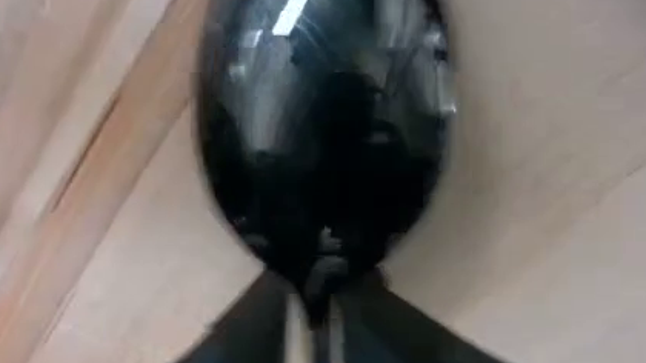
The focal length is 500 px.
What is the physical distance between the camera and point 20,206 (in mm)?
104

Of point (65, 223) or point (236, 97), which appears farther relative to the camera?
point (65, 223)

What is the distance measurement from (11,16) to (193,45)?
0.112 ft

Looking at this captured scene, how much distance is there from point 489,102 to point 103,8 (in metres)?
0.077

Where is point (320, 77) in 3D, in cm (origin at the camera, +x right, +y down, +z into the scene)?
(-0.1, -1.7, 8.1)

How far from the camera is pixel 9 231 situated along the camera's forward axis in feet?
0.350

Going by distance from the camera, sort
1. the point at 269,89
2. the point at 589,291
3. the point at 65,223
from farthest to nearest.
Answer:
the point at 589,291 → the point at 65,223 → the point at 269,89

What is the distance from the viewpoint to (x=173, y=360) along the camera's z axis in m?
0.125

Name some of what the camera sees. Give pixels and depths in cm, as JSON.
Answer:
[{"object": "spoon", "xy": [320, 156], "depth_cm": 8.5}]

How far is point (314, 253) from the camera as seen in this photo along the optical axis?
0.091 meters

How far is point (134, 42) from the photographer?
93 millimetres

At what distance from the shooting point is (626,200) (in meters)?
0.116

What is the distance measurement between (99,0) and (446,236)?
88mm

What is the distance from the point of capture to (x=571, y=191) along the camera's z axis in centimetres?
11.3

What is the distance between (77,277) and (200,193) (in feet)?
0.126

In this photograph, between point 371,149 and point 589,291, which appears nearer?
point 371,149

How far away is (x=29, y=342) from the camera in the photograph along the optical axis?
11.9 cm

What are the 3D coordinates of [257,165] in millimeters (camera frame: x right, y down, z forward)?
(-11, -3, 86)
